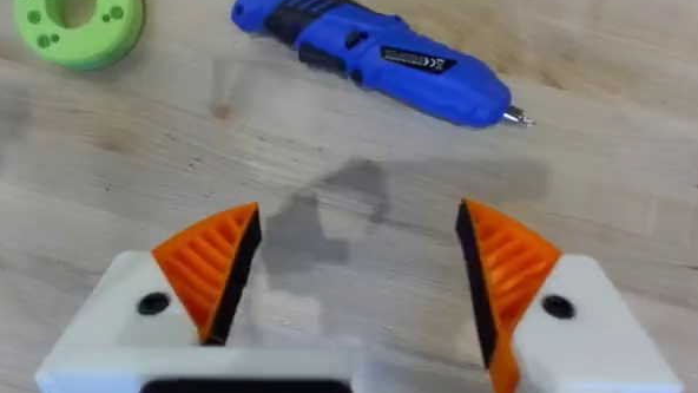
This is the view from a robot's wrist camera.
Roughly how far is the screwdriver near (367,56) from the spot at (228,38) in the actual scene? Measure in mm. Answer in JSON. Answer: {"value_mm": 116}
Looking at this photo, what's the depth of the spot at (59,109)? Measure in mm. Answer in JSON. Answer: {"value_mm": 331}
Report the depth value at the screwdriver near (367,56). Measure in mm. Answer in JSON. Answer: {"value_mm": 292}
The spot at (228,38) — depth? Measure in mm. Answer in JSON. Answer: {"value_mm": 331}
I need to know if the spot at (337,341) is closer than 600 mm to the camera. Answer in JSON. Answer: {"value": true}
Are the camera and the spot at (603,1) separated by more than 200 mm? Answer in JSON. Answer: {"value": true}
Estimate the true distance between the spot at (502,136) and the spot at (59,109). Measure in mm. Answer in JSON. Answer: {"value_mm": 344}
